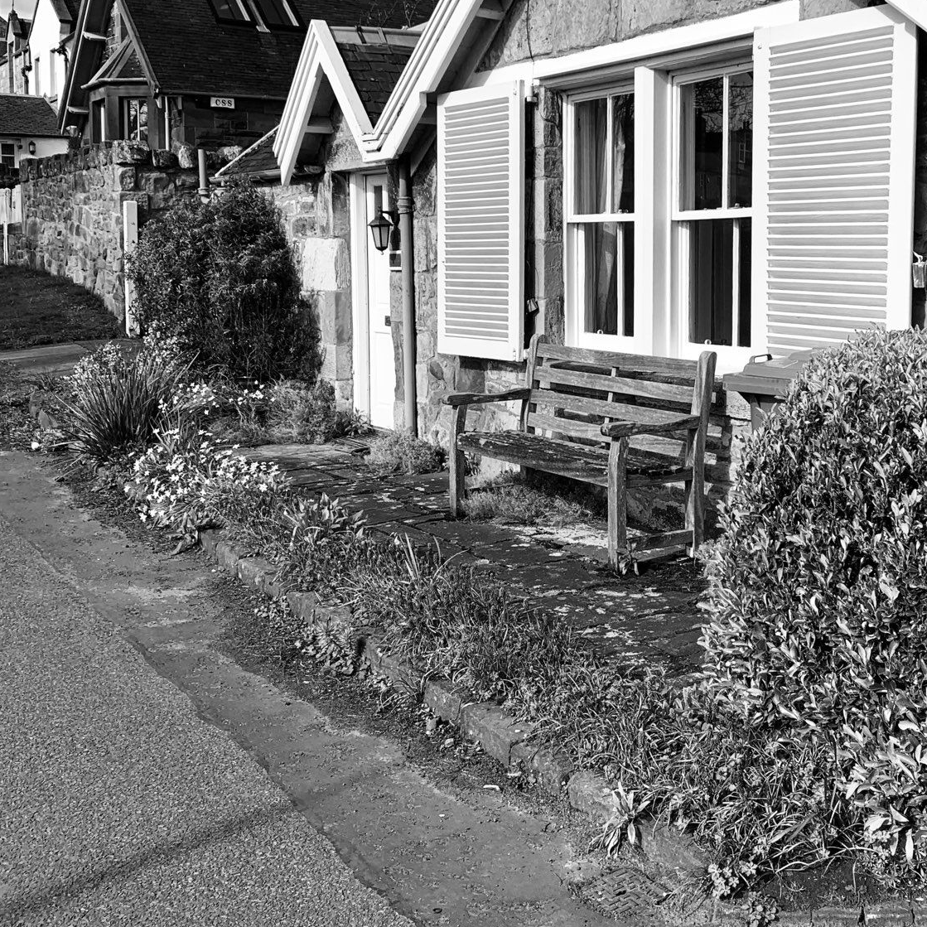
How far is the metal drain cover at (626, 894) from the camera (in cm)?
359.6
